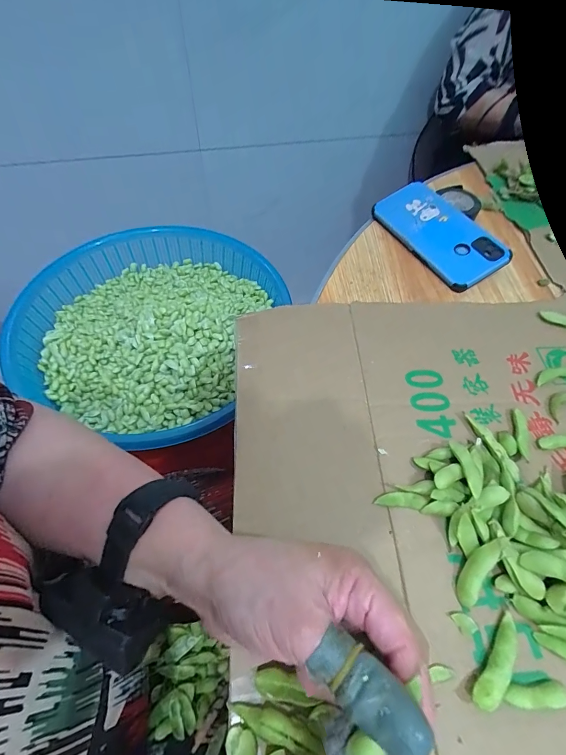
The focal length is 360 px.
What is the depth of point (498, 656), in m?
0.21
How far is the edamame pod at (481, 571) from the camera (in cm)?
23.7
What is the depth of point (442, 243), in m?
0.43
